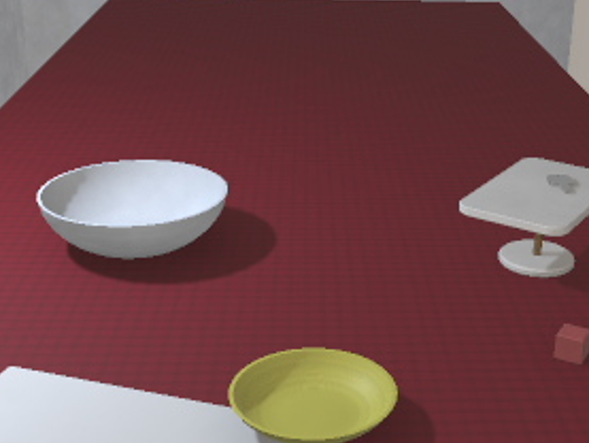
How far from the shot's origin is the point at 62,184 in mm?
983

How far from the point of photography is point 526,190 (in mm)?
892

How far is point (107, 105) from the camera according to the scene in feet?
4.545

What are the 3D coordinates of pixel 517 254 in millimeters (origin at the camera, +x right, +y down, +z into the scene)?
(206, 31, 920)

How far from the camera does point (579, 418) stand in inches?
27.06

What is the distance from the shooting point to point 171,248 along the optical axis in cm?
91.0

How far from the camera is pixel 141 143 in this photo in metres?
1.236

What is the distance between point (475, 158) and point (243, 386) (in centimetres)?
58.6

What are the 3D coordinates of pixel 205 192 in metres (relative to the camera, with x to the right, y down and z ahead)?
(-0.087, -0.028, 0.996)

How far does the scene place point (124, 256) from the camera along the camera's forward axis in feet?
2.980

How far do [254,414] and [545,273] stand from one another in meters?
0.335

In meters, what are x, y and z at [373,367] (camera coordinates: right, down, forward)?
(0.056, 0.103, 0.712)

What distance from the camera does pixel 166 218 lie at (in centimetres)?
100.4

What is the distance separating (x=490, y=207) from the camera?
854mm
